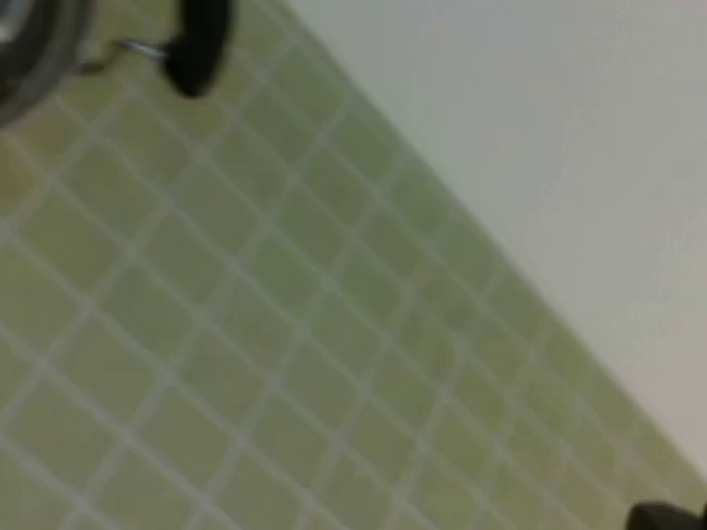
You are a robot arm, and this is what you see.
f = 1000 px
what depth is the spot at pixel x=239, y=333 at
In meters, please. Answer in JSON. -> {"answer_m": 0.515}
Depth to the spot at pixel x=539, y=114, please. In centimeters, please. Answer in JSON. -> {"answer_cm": 60.1}
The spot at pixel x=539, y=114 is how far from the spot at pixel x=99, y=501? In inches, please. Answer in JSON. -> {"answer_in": 13.3}
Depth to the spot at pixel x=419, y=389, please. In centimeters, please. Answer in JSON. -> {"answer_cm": 58.6}
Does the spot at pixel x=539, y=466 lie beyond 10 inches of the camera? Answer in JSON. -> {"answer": true}
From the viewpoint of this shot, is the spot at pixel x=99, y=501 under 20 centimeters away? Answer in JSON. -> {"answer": false}
